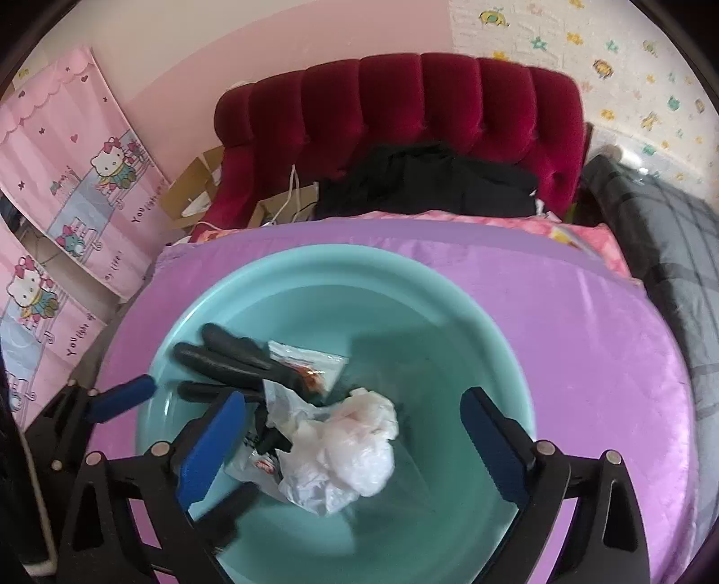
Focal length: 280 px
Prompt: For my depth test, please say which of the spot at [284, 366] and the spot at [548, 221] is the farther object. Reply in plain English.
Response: The spot at [548, 221], by depth.

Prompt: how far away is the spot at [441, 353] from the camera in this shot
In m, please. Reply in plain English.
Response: Close to 0.178 meters.

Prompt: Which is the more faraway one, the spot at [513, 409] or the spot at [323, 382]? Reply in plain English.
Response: It would be the spot at [323, 382].

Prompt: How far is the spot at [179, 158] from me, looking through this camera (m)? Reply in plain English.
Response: Roughly 1.003 meters.

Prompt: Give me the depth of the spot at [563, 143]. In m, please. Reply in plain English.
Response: The spot at [563, 143] sits about 0.542 meters away.

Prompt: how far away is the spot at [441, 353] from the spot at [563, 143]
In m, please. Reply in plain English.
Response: I'd say 0.876 meters.

